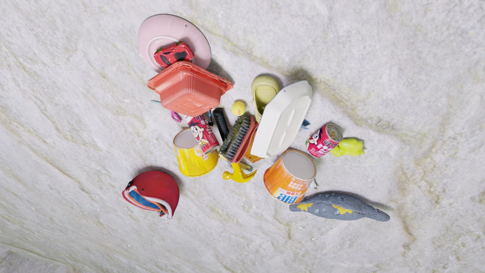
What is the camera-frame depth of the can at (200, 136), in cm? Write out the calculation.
Edges: (186, 115), (207, 153)
Actual span across the view: about 12.6 cm
Span in the image = sqrt((207 - 186)^2 + (153 - 115)^2) = 43 px
Focal length: about 350 px
Depth = focal length * actual span / span in the image = 350 * 12.6 / 43 = 102.6 cm
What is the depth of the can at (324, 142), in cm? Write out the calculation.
Edges: (308, 151), (340, 128)
Actual span across the view: about 11.2 cm
Span in the image = sqrt((340 - 308)^2 + (151 - 128)^2) = 39 px
Depth = focal length * actual span / span in the image = 350 * 11.2 / 39 = 100.5 cm
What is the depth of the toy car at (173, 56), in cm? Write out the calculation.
Edges: (156, 61), (190, 48)
Actual span across the view: about 8.8 cm
Span in the image = sqrt((190 - 156)^2 + (61 - 48)^2) = 36 px
Depth = focal length * actual span / span in the image = 350 * 8.8 / 36 = 85.6 cm
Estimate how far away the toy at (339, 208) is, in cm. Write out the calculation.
Edges: (289, 206), (389, 218)
Actual span across the view: about 35.9 cm
Span in the image = sqrt((389 - 289)^2 + (218 - 206)^2) = 101 px
Depth = focal length * actual span / span in the image = 350 * 35.9 / 101 = 124.4 cm
